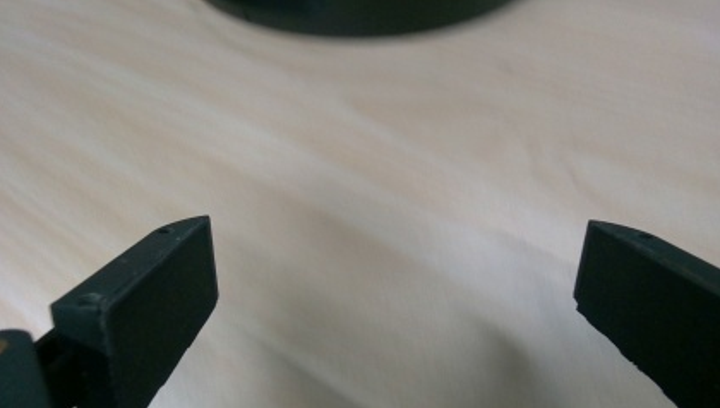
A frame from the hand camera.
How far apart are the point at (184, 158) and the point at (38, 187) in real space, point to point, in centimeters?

About 6 centimeters.

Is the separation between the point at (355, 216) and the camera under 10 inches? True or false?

True.

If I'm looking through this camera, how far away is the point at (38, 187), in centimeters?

About 14 centimeters.

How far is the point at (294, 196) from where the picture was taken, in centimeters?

About 14 centimeters.

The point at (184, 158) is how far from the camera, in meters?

About 0.15 meters.

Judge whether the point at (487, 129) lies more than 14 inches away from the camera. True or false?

False.

